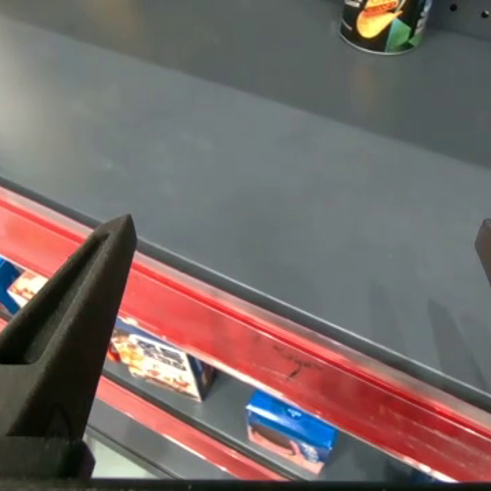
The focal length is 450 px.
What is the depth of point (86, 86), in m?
0.294
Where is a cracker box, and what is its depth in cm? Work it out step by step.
Pixel: (289, 431)
Edges: (247, 411), (329, 452)
Size in pixels = sqrt((329 - 247)**2 + (452 - 411)**2) = 92 px
Physical size ~ 9.3 cm
Distance = focal length * physical size / size in pixels = 450 * 9.3 / 92 = 45.5 cm
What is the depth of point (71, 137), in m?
0.264
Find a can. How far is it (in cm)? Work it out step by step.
Pixel: (381, 22)
Edges: (340, 27), (423, 27)
Size in pixels = 423 - 340 = 83 px
Physical size ~ 6.1 cm
Distance = focal length * physical size / size in pixels = 450 * 6.1 / 83 = 33.1 cm
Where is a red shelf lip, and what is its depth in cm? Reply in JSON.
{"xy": [383, 407], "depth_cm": 19.0}
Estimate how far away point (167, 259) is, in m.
0.214
